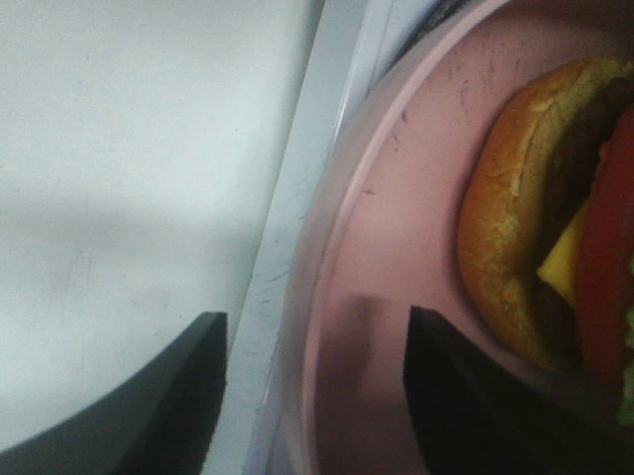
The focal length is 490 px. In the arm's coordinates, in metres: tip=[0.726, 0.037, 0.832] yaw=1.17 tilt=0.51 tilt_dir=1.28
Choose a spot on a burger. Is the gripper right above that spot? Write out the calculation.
Burger: pixel (539, 217)
Where the gripper would land: (208, 242)
Error right in the picture ≈ 0.083 m
Error up in the picture ≈ 0.020 m
Picture right, in the arm's axes = (cos(yaw), sin(yaw)) = (cos(1.17), sin(1.17)) = (0.390, 0.921)
Picture up, in the arm's axes = (-sin(yaw), cos(yaw)) = (-0.921, 0.390)
Move = error right × picture right + error up × picture up = 0.083 × (0.390, 0.921) + 0.020 × (-0.921, 0.390) = (0.014, 0.084) m
Target = tip + move = (0.726, 0.037) + (0.014, 0.084) = (0.740, 0.121) m
Length of the move = √(0.014² + 0.084²) = 0.085 m
Lined up (within 0.02 m)? 0.085 ≥ 0.02, so no
